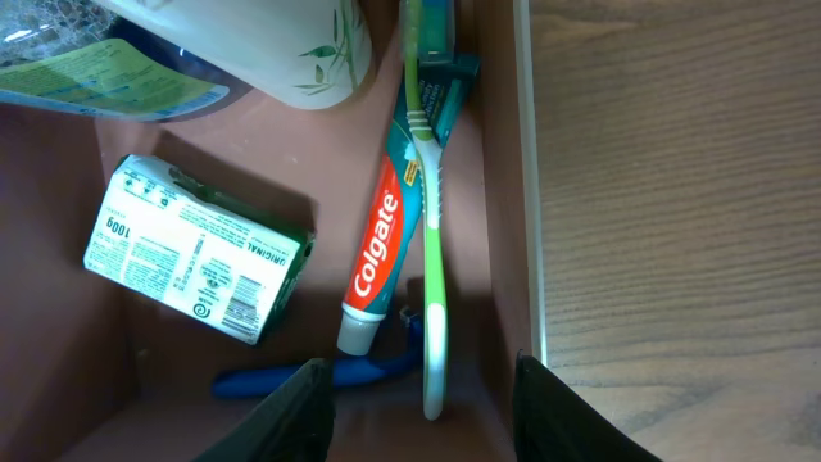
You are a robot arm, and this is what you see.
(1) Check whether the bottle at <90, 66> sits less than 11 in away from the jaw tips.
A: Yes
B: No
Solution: A
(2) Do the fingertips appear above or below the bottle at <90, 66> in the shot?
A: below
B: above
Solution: A
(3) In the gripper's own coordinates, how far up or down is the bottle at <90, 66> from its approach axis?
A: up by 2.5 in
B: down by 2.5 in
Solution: A
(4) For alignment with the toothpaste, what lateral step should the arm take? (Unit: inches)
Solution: Right by 0.6 in
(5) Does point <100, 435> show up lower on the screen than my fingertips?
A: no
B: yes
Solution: B
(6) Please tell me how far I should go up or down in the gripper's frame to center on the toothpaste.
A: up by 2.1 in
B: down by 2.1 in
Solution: A
